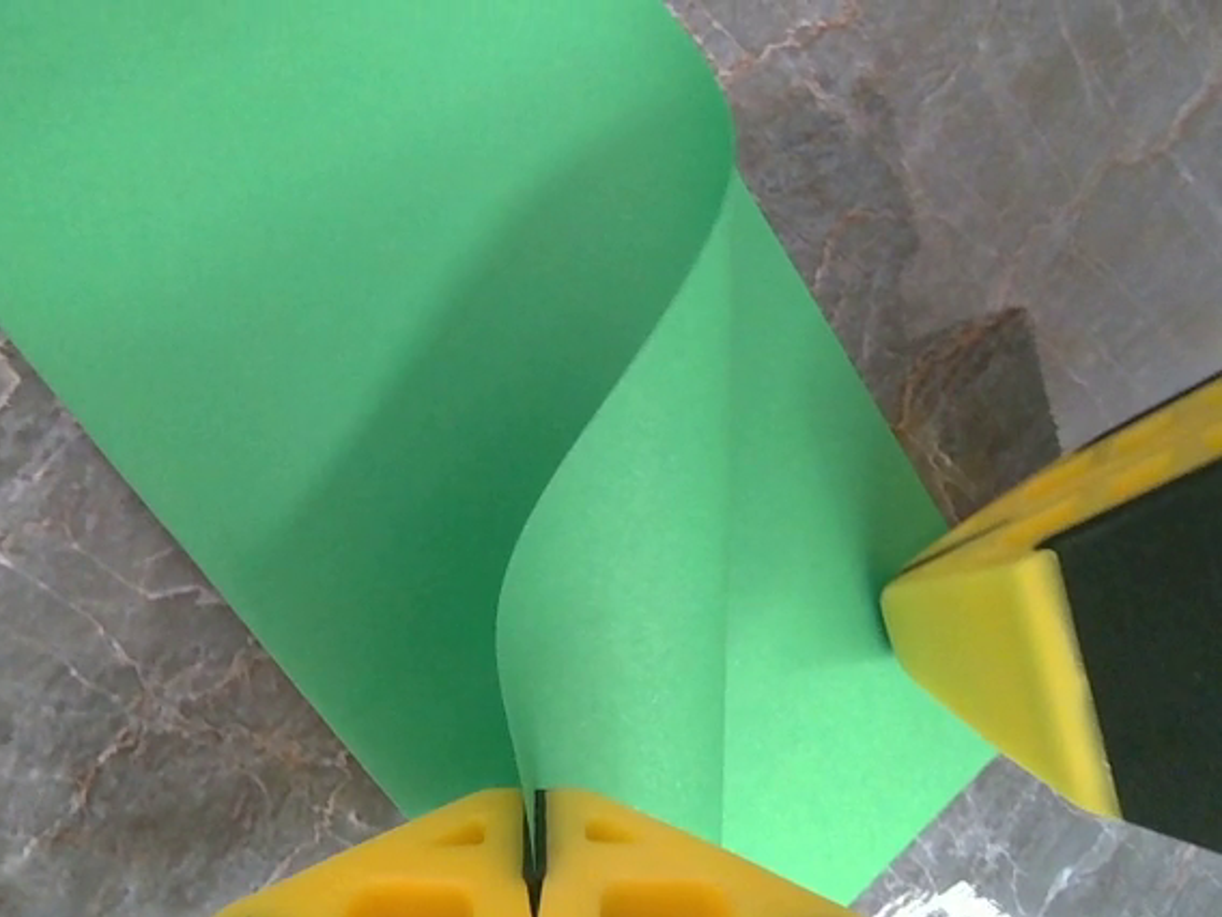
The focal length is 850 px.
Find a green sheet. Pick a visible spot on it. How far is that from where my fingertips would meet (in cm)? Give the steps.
Where the fingertips would meet: pixel (533, 832), depth ~ 9.4 cm
Green sheet: pixel (416, 295), depth ~ 11.1 cm
Forward = object depth - fingertip depth = 11.1 - 9.4 = 1.7 cm
Right of the fingertips ~ -1.5 cm
Down from the fingertips ~ -6.4 cm
Distance = sqrt(forward**2 + right**2 + down**2) = sqrt(1.7**2 + (-1.5)**2 + (-6.4)**2) = 6.8 cm
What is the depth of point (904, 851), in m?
0.14
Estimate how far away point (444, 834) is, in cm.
7.9
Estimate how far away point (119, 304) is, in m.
0.10
